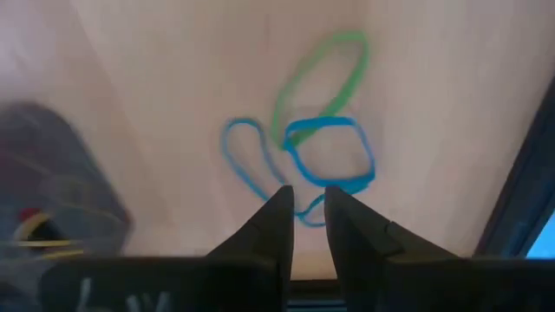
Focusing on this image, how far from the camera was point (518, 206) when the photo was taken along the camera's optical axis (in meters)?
0.178

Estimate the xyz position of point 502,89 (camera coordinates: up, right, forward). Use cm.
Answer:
(3.4, 12.0, 14.6)

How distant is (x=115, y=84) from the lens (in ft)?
0.508

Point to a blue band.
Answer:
[329,155]

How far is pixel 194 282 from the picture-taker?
0.109 ft

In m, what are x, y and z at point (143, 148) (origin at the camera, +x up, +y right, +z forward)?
(0.004, -0.084, 0.177)

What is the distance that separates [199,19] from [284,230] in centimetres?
11.3

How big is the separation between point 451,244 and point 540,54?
0.140 meters

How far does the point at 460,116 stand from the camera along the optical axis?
156 millimetres

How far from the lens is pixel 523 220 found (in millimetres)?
178

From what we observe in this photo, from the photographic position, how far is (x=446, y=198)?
0.188 metres

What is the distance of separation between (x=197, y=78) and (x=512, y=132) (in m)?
0.181

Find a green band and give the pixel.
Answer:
[323, 80]

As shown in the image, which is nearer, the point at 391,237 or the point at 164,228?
the point at 391,237

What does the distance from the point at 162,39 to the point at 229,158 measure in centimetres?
7.6

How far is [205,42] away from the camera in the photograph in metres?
0.141

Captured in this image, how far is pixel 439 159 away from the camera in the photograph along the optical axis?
0.171m

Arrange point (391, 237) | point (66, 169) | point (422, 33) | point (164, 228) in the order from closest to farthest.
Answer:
point (391, 237) → point (422, 33) → point (66, 169) → point (164, 228)

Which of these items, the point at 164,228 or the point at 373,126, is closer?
the point at 373,126
